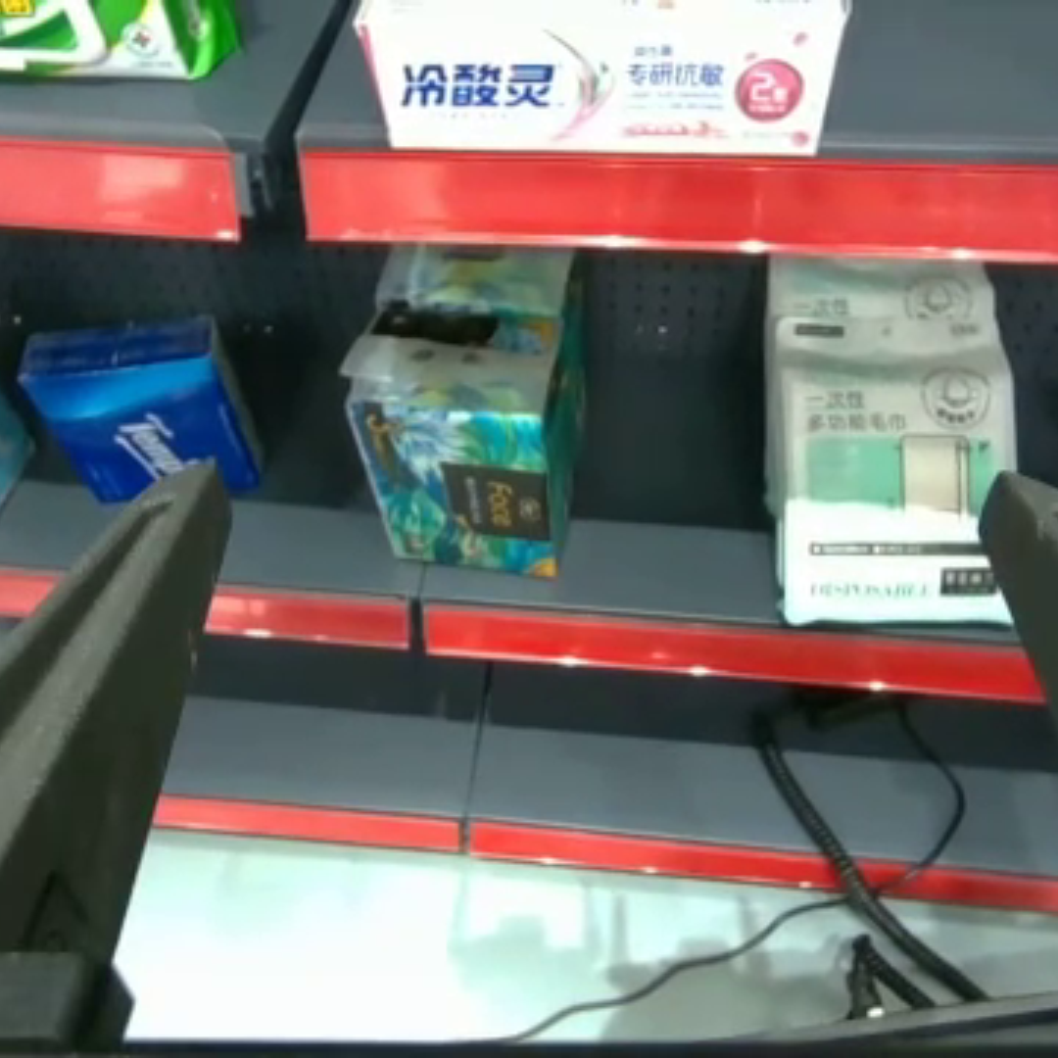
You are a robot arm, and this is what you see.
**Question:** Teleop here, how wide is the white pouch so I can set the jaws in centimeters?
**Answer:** Around 16.5 centimeters, I'd say.

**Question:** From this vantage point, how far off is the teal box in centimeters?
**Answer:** 62.3 centimeters.

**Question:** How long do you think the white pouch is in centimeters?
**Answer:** around 23.9 centimeters

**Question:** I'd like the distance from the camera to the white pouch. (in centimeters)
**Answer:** It's about 72.4 centimeters away.

